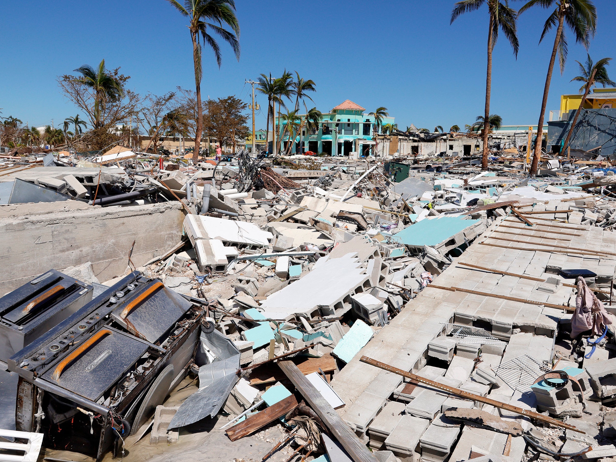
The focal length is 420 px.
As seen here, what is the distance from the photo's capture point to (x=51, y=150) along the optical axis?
75.4 feet

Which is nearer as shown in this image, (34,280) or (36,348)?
(36,348)

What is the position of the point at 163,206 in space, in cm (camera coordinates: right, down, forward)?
(-297, -51, 875)

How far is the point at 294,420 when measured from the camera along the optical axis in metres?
3.97

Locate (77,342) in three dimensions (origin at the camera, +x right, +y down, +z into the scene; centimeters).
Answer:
(-208, 101, 386)

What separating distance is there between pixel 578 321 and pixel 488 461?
258 centimetres

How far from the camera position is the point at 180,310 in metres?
4.93

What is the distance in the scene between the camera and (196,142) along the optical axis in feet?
65.6

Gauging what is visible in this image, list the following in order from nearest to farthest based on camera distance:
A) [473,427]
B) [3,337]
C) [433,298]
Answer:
[473,427], [3,337], [433,298]

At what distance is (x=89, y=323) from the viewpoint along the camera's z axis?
4.18m

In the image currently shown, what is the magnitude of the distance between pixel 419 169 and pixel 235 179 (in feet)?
48.1

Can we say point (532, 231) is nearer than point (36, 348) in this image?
No

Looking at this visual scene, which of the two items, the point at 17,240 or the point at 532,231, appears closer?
the point at 17,240

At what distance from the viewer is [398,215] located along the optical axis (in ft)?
39.1

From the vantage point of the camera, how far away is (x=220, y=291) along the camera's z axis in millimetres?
7181

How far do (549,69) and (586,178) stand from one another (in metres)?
5.99

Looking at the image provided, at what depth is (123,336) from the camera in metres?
4.12

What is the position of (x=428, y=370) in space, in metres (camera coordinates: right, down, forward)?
(1.33, 1.54, 4.62)

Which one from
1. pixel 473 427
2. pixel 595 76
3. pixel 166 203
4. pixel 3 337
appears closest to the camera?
pixel 473 427

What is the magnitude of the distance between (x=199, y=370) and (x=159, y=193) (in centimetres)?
587

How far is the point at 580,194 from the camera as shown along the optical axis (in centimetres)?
1338

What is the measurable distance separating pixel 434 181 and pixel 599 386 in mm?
13824

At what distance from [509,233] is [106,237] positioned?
8.45 m
